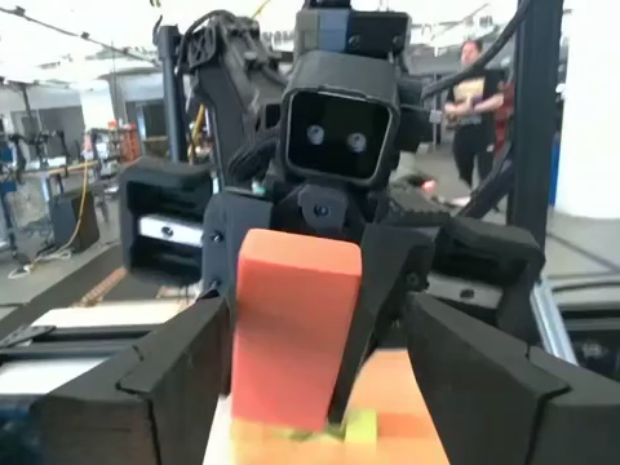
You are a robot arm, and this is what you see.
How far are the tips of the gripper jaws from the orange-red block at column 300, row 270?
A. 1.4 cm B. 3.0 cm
A

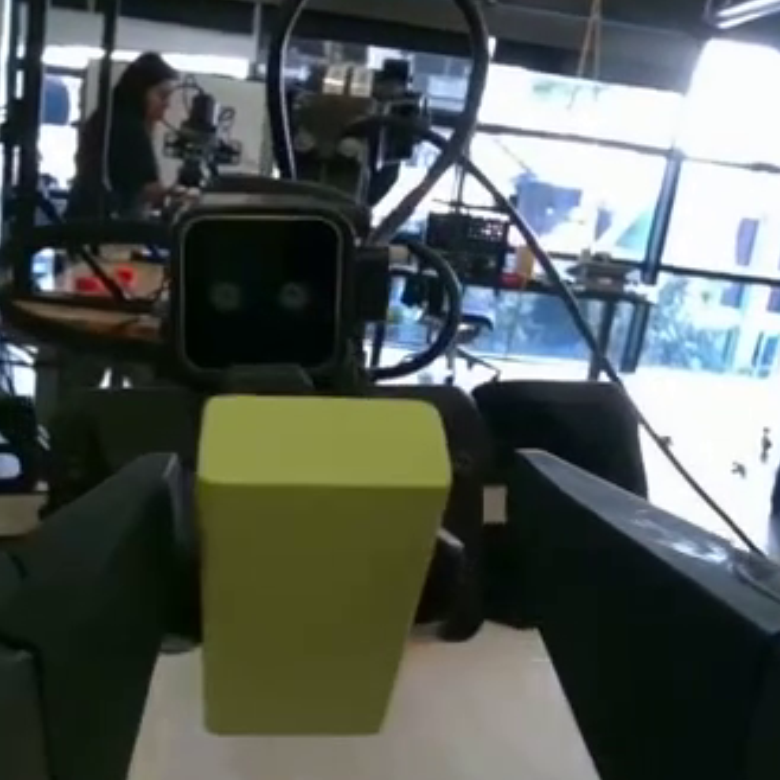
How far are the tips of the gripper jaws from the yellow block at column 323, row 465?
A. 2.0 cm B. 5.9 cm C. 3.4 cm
A

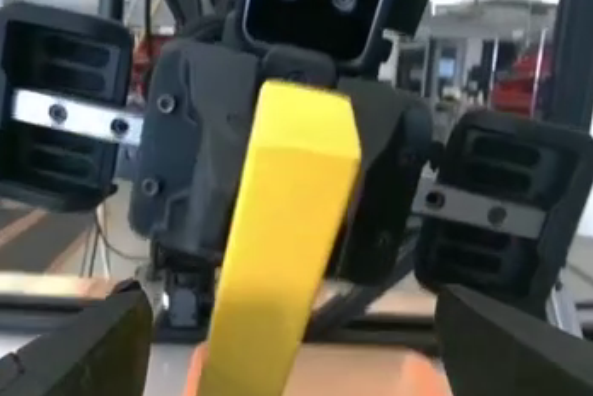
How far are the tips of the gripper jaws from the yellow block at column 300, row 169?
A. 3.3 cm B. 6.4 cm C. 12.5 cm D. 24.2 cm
A

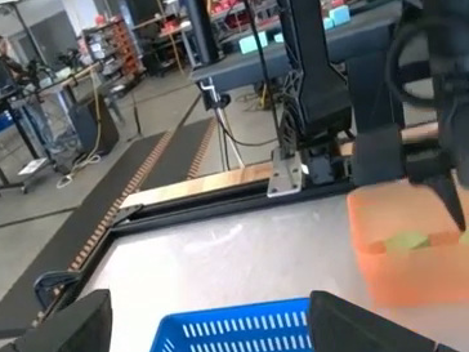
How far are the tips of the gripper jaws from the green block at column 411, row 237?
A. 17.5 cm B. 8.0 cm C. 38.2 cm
C

